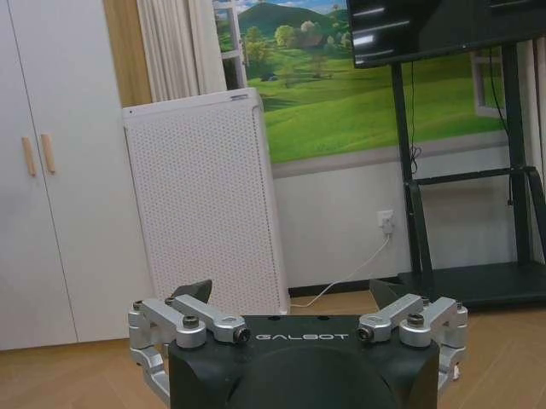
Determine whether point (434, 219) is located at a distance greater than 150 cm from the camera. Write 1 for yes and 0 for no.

1

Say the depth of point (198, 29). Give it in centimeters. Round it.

168 cm

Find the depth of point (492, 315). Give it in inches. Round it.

56 in

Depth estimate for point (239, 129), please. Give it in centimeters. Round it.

133 cm

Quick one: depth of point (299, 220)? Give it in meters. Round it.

1.90 m

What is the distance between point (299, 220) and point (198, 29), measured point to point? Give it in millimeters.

1129 mm

